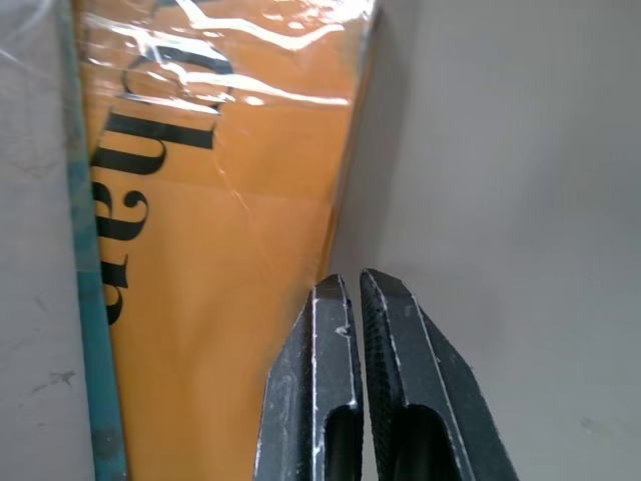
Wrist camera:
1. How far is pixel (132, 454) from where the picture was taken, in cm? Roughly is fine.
About 10 cm.
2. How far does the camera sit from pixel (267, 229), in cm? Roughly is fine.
About 10 cm.
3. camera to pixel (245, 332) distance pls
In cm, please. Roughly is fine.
About 10 cm.
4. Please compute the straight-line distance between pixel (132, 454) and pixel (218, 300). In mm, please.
About 47 mm.
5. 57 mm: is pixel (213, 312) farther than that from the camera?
Yes.
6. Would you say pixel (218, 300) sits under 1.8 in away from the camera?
No.
